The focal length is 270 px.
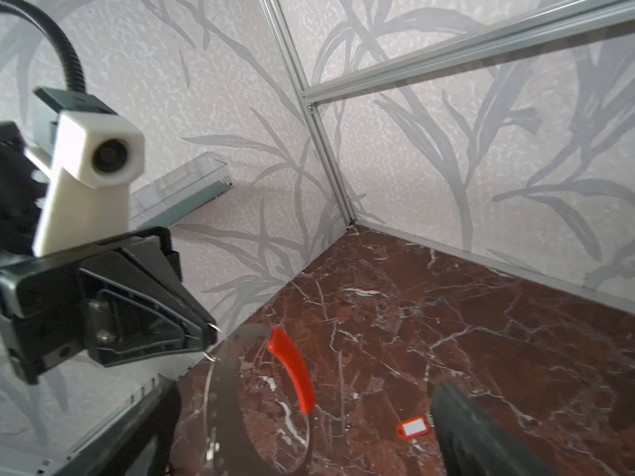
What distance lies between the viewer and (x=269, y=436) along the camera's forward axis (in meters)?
0.47

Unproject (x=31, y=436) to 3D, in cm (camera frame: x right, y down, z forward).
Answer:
(-66.7, 43.4, 57.8)

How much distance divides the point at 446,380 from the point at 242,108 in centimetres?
69.9

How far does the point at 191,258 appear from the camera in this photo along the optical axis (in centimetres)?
69.3

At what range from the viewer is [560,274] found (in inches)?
20.15

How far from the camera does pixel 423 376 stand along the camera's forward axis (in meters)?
0.46

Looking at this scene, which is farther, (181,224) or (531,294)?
(181,224)

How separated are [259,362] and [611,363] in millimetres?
588

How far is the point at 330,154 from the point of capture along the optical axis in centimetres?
82.6

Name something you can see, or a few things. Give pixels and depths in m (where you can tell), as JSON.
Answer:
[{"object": "hoop", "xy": [219, 412]}, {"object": "keys", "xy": [413, 428], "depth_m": 0.405}]

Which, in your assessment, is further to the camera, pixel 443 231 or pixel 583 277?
pixel 443 231

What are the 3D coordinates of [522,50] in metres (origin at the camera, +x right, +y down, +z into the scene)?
(0.271, -0.234, 0.377)

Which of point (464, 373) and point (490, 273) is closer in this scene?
point (464, 373)

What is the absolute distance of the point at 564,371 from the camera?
39.5 centimetres

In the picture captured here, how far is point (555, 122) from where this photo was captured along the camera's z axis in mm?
397

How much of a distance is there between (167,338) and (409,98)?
22.20 inches

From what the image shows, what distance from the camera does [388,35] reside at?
0.49 metres

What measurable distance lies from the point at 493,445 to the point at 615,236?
1.742 feet
